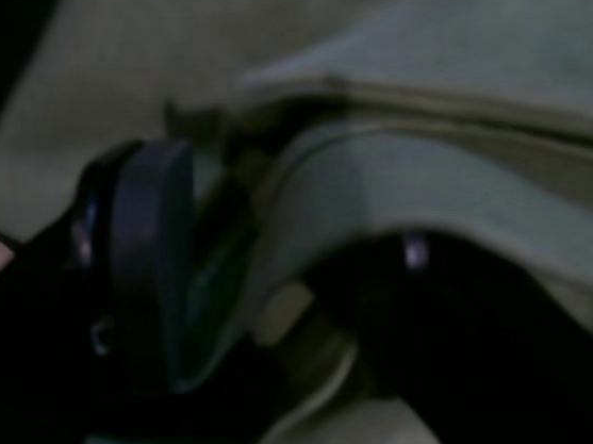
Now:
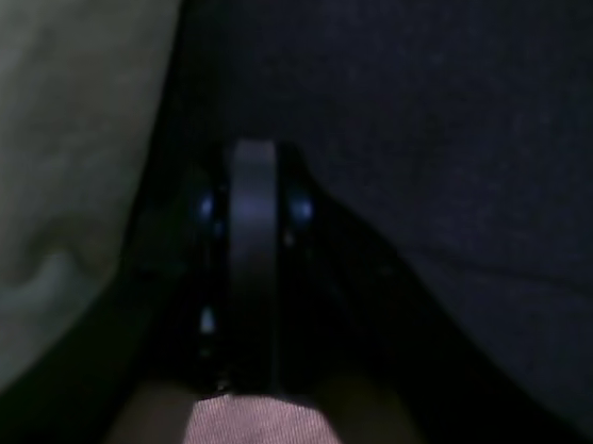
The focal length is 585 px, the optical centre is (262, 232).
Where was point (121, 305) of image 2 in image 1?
on the gripper
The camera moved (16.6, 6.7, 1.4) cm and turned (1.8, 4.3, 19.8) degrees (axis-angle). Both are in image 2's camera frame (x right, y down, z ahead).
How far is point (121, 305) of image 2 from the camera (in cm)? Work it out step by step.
Match in image 1: it moves with the camera, so can't triangulate
Estimated depth ≈ 7.7 cm
